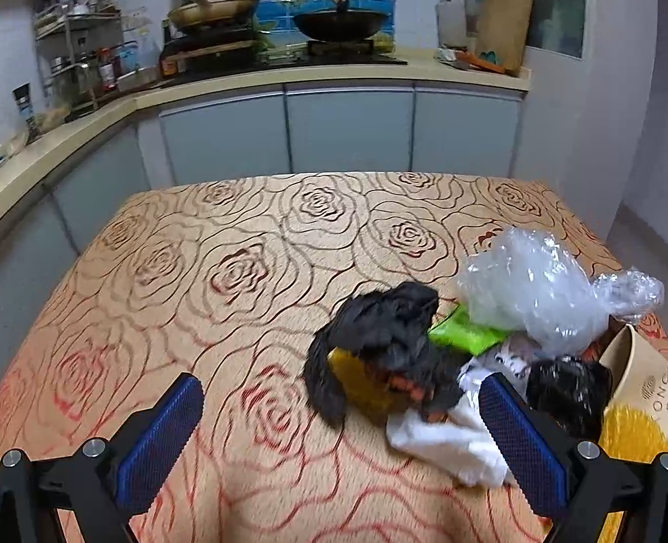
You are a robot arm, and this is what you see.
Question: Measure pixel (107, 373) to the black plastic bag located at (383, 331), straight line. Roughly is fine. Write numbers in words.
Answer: twenty-two centimetres

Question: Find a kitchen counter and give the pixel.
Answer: (283, 77)

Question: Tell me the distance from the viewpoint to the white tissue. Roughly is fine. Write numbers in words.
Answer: fourteen centimetres

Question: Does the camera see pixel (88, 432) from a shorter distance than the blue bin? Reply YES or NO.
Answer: no blue bin in this image

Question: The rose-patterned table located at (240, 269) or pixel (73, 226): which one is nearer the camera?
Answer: the rose-patterned table located at (240, 269)

